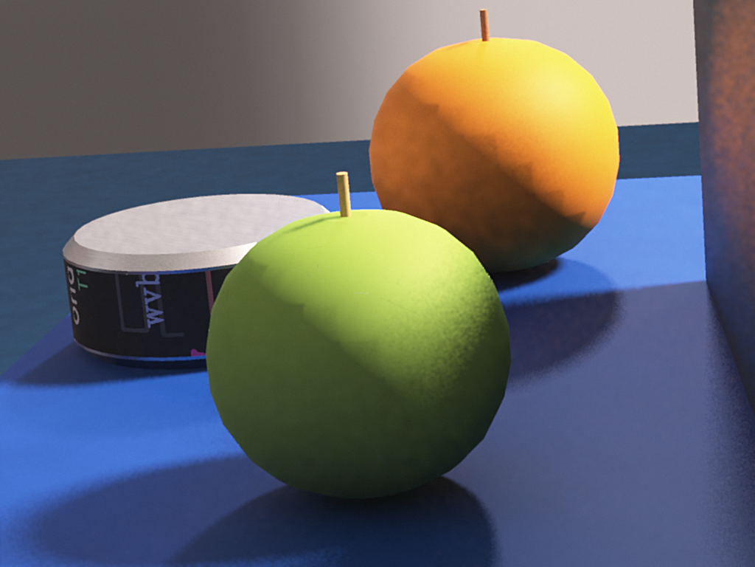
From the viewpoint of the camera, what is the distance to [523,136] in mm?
627

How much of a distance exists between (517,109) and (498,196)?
2.8cm

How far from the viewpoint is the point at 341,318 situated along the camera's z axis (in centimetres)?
44.3

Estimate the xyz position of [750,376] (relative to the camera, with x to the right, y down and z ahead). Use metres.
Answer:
(0.094, 0.024, 0.510)

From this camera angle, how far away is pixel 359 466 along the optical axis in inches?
17.77

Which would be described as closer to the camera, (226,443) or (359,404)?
(359,404)

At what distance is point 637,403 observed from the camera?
52.6 centimetres

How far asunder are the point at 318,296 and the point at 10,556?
93mm

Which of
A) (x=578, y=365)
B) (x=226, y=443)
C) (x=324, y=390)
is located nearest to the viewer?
(x=324, y=390)

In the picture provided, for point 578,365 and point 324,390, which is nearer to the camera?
point 324,390

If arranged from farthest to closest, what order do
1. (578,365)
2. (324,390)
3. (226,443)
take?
(578,365) > (226,443) > (324,390)

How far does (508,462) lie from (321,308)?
7.5 cm

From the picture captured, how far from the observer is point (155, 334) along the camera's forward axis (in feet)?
1.923

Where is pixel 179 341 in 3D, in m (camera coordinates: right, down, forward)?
(-0.057, 0.017, 0.585)

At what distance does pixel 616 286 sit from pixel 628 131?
426.7 centimetres

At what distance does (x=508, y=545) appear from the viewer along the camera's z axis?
441mm

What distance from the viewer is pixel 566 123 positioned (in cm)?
63.3

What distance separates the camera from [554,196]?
0.633 metres

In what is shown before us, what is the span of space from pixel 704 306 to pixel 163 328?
0.534 ft

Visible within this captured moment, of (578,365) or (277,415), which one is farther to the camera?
(578,365)

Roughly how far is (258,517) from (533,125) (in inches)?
7.99

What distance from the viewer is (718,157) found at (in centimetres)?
56.2

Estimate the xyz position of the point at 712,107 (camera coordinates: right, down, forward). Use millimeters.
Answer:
(95, -50, 570)
